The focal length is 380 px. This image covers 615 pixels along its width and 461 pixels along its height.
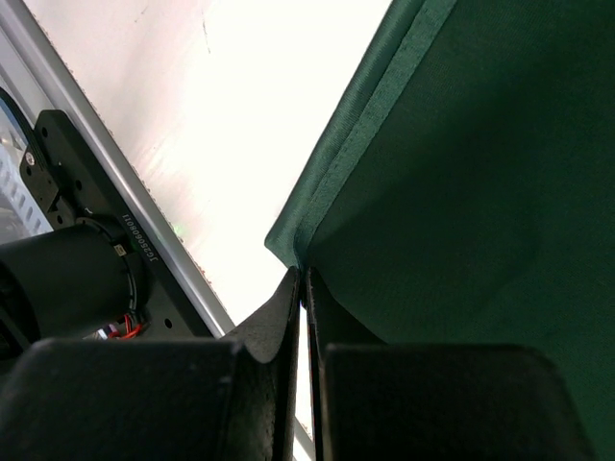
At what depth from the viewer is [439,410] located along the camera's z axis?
1.17 inches

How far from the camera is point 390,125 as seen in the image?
126mm

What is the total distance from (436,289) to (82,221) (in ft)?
0.653

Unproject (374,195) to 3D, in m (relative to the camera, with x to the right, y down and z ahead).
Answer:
(0.023, -0.012, 0.135)

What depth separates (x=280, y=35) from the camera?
0.467ft

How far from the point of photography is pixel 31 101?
23.8 cm

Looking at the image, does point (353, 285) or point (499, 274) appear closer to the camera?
point (499, 274)

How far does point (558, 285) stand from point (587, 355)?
0.025 meters

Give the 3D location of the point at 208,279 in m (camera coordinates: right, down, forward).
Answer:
(-0.054, 0.026, 0.203)

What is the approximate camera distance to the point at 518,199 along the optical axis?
11.3cm

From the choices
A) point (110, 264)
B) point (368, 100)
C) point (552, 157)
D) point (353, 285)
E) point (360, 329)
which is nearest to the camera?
point (360, 329)

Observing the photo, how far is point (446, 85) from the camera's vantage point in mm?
114

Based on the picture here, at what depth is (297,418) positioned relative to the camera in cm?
8.4

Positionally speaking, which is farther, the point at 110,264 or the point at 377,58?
the point at 110,264

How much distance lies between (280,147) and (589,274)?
0.116 m

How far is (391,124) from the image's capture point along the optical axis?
12.6cm

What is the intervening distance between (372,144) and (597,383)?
106mm

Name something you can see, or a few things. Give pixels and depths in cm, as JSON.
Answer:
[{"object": "napkin", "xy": [480, 192], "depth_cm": 11.8}]
